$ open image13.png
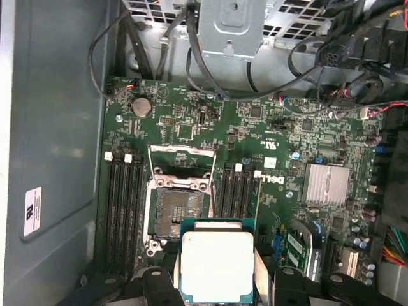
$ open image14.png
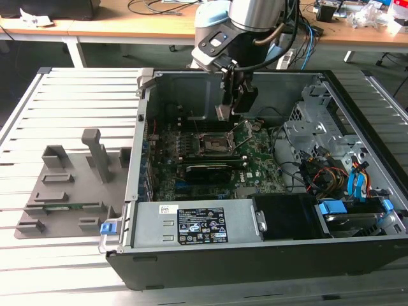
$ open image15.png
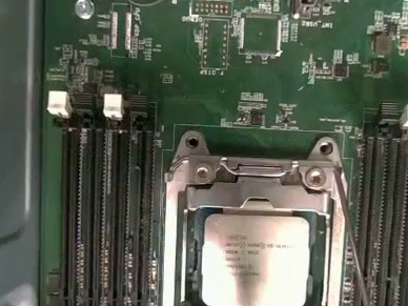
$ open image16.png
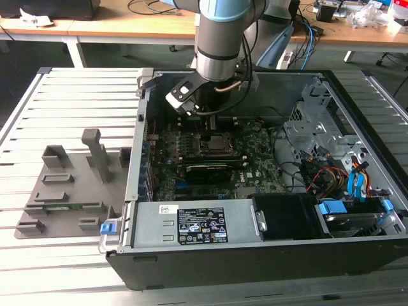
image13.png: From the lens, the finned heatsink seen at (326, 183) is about 27.7 centimeters away.
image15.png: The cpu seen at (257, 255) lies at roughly 16.9 centimeters from the camera.
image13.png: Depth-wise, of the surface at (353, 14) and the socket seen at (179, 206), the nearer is the surface at (353, 14).
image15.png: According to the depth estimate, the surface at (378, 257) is 17.3 centimeters from the camera.
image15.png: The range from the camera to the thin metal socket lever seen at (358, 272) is 17.3 centimeters.
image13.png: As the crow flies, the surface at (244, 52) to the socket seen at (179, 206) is 17.3 centimeters.
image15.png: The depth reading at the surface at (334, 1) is 17.4 centimeters.
